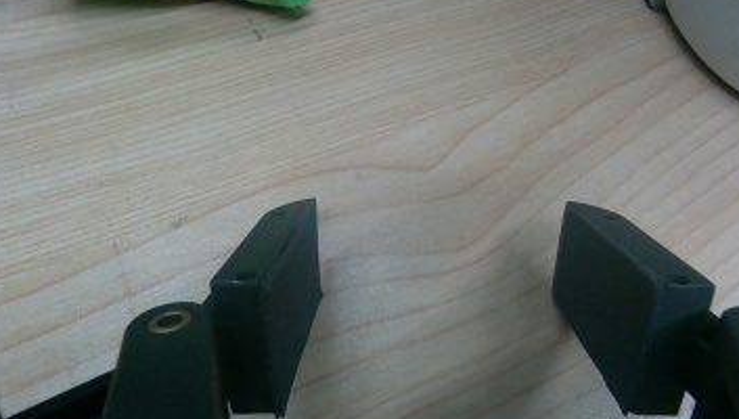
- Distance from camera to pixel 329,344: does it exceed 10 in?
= nope
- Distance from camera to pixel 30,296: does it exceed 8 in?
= nope
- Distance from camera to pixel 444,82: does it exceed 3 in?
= yep
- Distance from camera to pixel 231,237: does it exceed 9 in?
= nope
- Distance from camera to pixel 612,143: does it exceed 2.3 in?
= yep
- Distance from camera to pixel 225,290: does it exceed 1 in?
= yep
